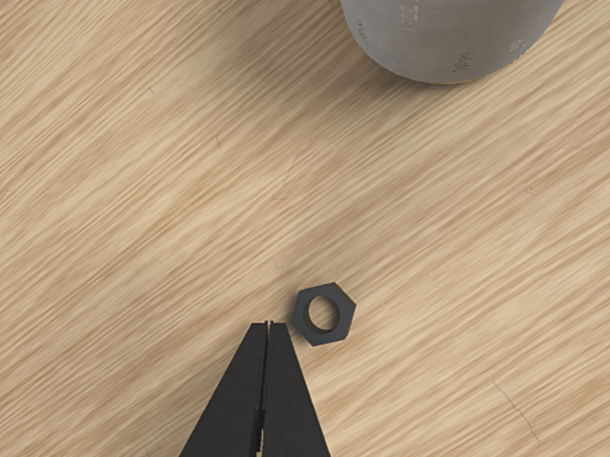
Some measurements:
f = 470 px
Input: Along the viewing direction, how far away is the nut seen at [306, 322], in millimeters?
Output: 160 millimeters
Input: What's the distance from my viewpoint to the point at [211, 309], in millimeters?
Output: 176 millimeters
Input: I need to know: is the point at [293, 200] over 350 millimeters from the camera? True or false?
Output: false
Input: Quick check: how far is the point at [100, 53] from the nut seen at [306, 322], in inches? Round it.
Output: 5 inches
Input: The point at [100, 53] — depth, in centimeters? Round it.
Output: 19 centimeters
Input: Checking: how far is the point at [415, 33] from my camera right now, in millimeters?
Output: 127 millimeters
